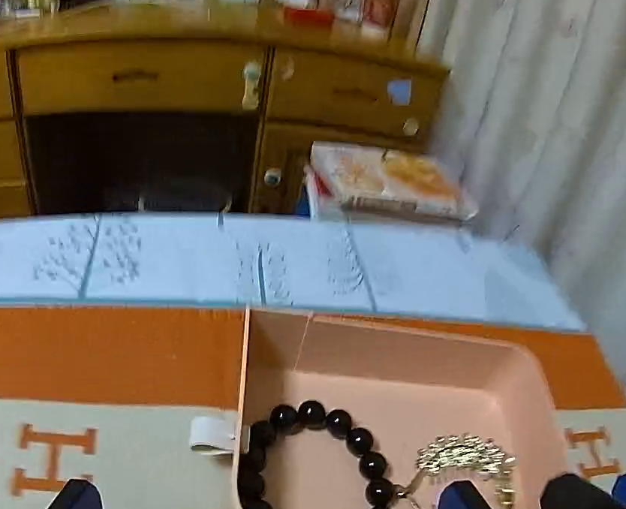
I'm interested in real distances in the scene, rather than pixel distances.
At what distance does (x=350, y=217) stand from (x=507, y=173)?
31.9cm

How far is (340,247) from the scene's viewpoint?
385mm

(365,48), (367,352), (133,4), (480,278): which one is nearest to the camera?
(367,352)

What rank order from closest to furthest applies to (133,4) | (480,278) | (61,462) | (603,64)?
(61,462), (480,278), (603,64), (133,4)

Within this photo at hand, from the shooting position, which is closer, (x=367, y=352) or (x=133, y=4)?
(x=367, y=352)

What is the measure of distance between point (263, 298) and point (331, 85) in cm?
65.2

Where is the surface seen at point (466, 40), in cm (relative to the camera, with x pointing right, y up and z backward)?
(31.6, 45.2, -84.5)

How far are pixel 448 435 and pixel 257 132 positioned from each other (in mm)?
777

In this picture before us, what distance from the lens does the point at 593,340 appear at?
36.3cm

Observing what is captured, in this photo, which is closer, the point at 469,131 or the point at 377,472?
the point at 377,472

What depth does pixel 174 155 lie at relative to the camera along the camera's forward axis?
110.9 cm

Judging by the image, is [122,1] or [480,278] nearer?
[480,278]

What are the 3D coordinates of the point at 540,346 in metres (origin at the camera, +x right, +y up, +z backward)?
(0.186, -0.065, -0.338)

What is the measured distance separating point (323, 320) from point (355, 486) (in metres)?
0.090

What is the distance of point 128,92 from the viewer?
31.85 inches

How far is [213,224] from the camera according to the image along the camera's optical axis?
377 millimetres

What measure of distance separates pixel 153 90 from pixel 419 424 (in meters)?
0.789

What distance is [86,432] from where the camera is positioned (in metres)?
0.210

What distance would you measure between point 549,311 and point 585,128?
327 millimetres

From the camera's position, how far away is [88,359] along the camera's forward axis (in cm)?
24.7

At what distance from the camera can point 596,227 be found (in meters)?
0.487

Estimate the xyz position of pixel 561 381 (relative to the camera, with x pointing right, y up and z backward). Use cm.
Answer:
(19.5, -8.7, -31.1)

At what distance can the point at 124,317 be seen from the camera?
278mm
